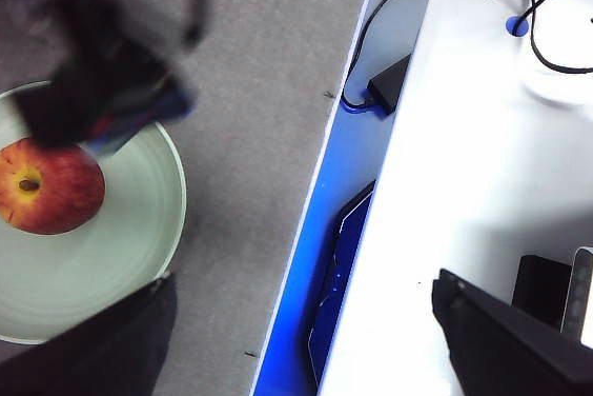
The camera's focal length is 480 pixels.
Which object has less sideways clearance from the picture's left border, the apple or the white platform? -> the apple
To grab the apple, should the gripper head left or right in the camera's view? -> left
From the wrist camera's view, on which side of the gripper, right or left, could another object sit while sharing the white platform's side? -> right
